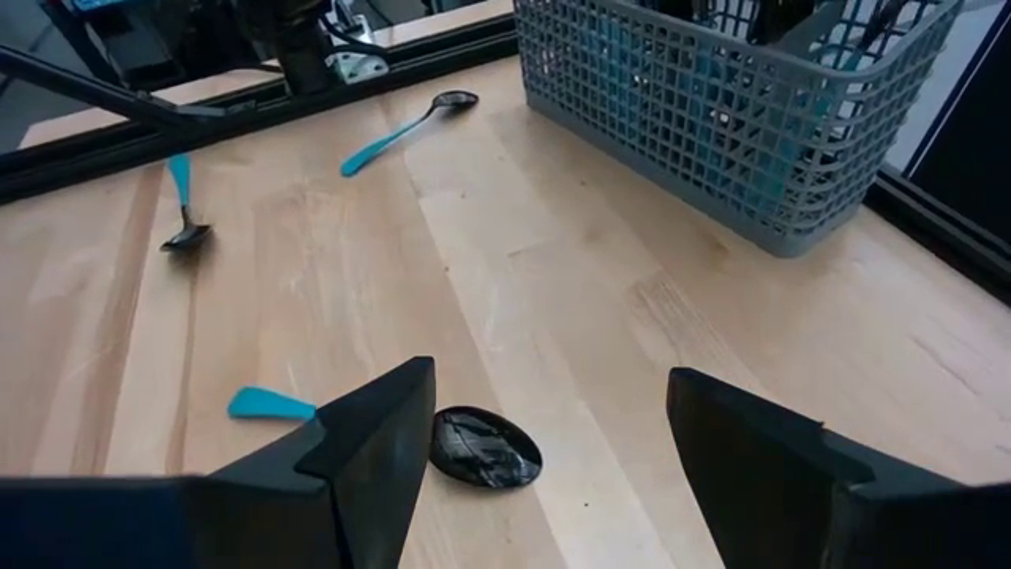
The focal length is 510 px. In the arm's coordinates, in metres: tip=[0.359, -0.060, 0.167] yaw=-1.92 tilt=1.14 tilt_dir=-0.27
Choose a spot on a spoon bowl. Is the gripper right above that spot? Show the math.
Spoon bowl: pixel (485, 446)
Where the gripper would land: below the image
Gap right in the image: about -0.050 m
Gap up in the image: about 0.065 m
Image right, in the arm's axes = (cos(yaw), sin(yaw)) = (cos(-1.92), sin(-1.92)) = (-0.342, -0.940)
Image up, in the arm's axes = (-sin(yaw), cos(yaw)) = (0.940, -0.342)
Move = gap right * image right + gap up * image up = -0.050 * (-0.342, -0.940) + 0.065 * (0.940, -0.342) = (0.078, 0.025) m
Goal = tip + move = (0.359, -0.060) + (0.078, 0.025) = (0.437, -0.035) m
Distance to move = sqrt(0.078^2 + 0.025^2) = 0.082 m
Lined up (within 0.02 m)? 0.082 >= 0.02, so no
